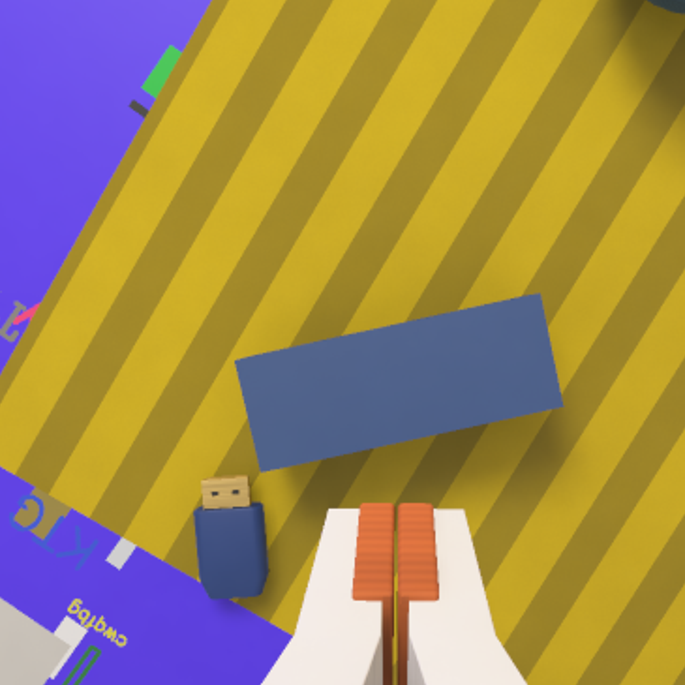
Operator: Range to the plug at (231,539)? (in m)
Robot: 0.21 m.
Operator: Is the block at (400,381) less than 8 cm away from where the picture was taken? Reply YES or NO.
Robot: NO.
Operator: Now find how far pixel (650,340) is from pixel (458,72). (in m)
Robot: Just about 0.10 m.
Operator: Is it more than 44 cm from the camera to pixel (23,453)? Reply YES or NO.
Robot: NO.
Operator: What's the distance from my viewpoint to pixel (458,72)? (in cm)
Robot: 21 cm.
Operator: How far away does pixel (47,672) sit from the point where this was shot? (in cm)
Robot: Estimated at 22 cm.
